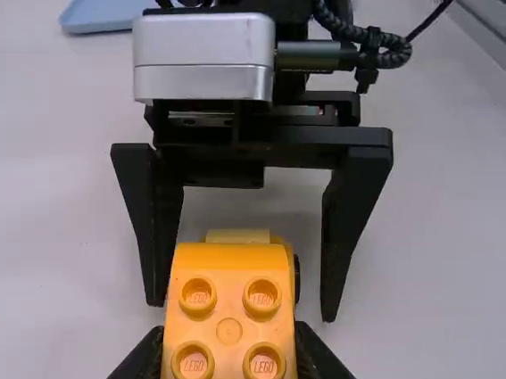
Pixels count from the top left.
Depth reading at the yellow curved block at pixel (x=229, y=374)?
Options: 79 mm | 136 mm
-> 79 mm
